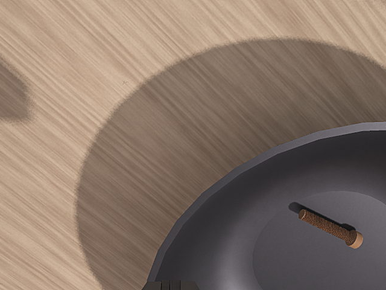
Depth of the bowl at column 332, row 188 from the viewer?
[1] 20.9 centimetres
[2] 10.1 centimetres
1
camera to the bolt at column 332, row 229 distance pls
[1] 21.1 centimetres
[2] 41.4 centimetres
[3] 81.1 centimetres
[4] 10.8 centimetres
1
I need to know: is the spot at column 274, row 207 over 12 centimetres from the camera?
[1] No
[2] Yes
2
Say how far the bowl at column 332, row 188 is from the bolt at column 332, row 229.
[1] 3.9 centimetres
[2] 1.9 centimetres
2
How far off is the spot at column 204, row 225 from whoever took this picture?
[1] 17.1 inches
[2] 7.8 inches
2
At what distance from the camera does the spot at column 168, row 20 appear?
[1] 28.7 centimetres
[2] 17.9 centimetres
2
